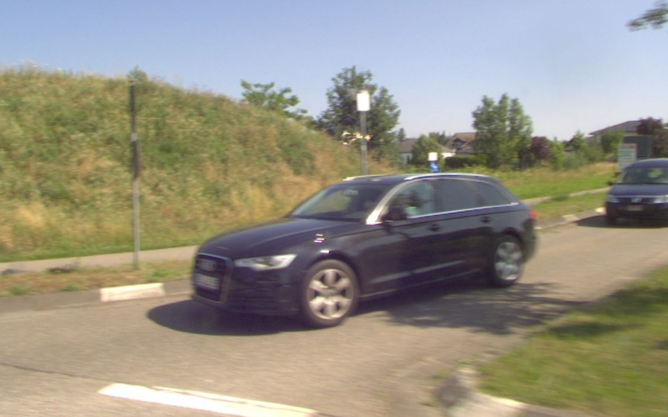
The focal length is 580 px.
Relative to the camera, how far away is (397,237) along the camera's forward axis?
6.30m

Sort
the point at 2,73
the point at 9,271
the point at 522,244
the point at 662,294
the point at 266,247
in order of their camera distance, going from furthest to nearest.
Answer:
the point at 2,73, the point at 9,271, the point at 522,244, the point at 662,294, the point at 266,247

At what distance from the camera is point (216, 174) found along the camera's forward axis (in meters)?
16.6

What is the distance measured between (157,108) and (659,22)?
1498 centimetres

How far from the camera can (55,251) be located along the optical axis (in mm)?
11415

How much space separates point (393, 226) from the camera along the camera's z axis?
20.7 ft

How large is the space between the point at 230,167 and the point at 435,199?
36.6ft

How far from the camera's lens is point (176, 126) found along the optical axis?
17848 mm

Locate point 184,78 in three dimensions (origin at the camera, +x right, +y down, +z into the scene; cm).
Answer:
(-563, -470, 2142)

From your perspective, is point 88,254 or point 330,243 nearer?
point 330,243

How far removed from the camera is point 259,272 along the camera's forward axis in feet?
18.1

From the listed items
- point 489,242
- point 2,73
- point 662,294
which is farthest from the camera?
point 2,73

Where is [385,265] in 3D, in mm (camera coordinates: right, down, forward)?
(531, 567, 6143)

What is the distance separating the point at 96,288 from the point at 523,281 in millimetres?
5668

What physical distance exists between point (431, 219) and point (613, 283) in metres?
2.93

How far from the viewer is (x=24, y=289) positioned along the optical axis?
7291mm

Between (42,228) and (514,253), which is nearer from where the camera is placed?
(514,253)

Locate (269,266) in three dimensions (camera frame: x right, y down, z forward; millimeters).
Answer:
(-625, 536, 5633)

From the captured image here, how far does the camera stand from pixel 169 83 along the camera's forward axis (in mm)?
20445

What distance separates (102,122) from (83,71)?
3326 millimetres

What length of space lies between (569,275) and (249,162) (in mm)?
11446

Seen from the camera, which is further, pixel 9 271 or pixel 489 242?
pixel 9 271

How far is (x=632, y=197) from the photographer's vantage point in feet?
47.6
